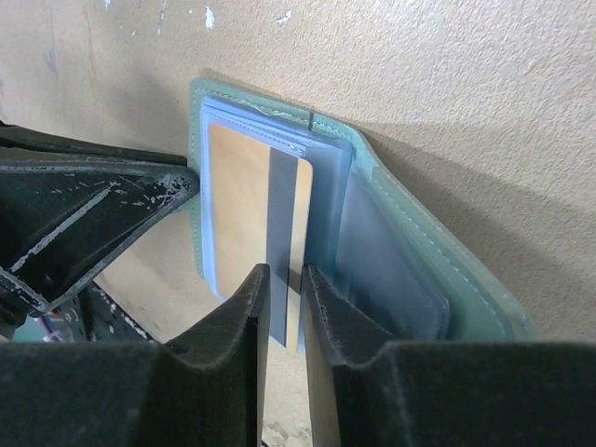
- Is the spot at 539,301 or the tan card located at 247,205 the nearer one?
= spot at 539,301
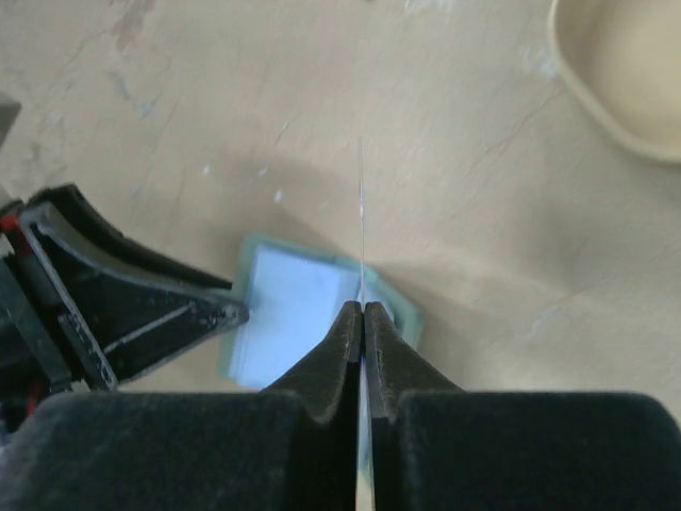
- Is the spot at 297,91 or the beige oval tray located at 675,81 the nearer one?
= beige oval tray located at 675,81
